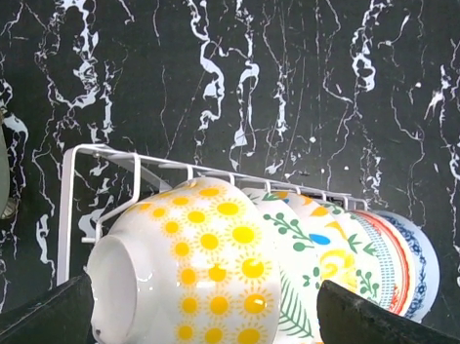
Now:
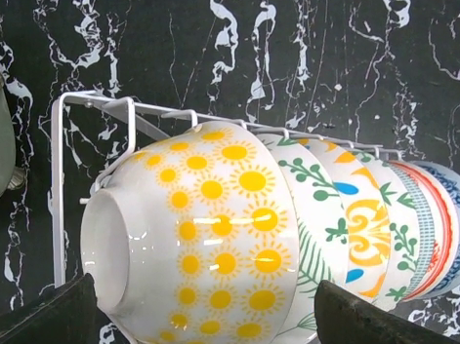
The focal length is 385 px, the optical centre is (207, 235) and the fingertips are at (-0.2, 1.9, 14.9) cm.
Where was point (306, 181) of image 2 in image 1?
[286, 234]
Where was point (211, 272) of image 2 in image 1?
[207, 312]
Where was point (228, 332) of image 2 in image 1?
out of view
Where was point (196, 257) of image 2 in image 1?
[194, 299]
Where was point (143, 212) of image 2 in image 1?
[149, 258]
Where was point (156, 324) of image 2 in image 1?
out of view
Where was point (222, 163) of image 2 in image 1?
[218, 218]
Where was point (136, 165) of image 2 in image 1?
[141, 215]
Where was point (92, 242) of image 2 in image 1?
[98, 280]
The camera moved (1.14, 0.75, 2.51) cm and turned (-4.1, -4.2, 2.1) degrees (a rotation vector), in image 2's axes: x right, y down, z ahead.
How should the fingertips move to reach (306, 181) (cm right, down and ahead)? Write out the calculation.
Match in image 1: (286, 234)
Lens distortion: small
Without the rotation = (286, 234) rotated by (4.1, 4.2, -2.1) degrees = (316, 203)
Parallax in y = 203 − 181 = 22 px
Pixels from centre = 203 − 235 = -32 px
Depth = (focal length × move down − pixels from centre × move ahead) ÷ parallax = (385 × 0.75 − (-32) × 2.51) ÷ 22 = (288.75 − (-80.32)) ÷ 22 = 369.07 ÷ 22 = 16.8 cm
Right of the camera = (x − centre x) × depth ÷ focal length = (306 − 207) × 16.8 ÷ 385 = 4.3 cm
Down from the camera = (y − centre y) × depth ÷ focal length = (181 − 235) × 16.8 ÷ 385 = -2.4 cm
From the fingertips = (right, down, depth) − fingertips = (4.3, -2.4, 16.8) − (-0.2, 1.9, 14.9) = (4.5, -4.3, 1.9) cm
If I closed now, would that point be between the fingertips? no
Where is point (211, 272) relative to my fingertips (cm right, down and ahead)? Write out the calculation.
Match in image 1: (207, 312)
Lens distortion: small
Without the rotation = (207, 312) rotated by (4.1, 4.2, -2.1) degrees = (237, 283)
Parallax in x = 237 − 211 = 26 px
Pixels from centre = 237 − 207 = 30 px
Depth = (focal length × move right − pixels from centre × move ahead) ÷ parallax = (385 × 1.14 − 30 × 2.51) ÷ 26 = (438.9 − 75.3) ÷ 26 = 363.6 ÷ 26 = 14.0 cm
Right of the camera = (x − centre x) × depth ÷ focal length = (211 − 207) × 14.0 ÷ 385 = 0.1 cm
Down from the camera = (y − centre y) × depth ÷ focal length = (272 − 235) × 14.0 ÷ 385 = 1.3 cm
From the fingertips = (right, down, depth) − fingertips = (0.1, 1.3, 14.0) − (-0.2, 1.9, 14.9) = (0.3, -0.6, -0.9) cm
If I closed now, would that point be between the fingertips? maybe
